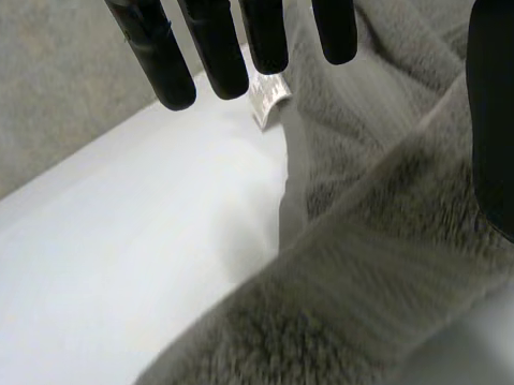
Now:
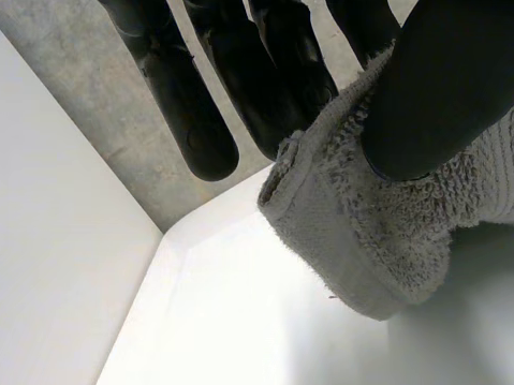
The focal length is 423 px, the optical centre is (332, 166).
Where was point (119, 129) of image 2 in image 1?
out of view
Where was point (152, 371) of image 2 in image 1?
out of view
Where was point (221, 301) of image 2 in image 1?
out of view
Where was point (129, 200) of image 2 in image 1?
out of view
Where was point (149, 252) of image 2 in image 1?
out of view
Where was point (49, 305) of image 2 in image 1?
out of view
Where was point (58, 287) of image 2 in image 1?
out of view
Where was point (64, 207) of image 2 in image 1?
out of view
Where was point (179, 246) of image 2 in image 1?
out of view
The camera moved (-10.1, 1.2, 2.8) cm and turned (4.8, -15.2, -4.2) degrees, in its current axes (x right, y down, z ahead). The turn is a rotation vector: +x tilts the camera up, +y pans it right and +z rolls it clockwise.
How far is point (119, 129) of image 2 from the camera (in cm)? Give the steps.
Match in image 1: out of view, so can't triangulate
Depth ~ 62.5 cm
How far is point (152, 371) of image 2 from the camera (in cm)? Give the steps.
Match in image 1: out of view, so can't triangulate
Depth ~ 34.4 cm
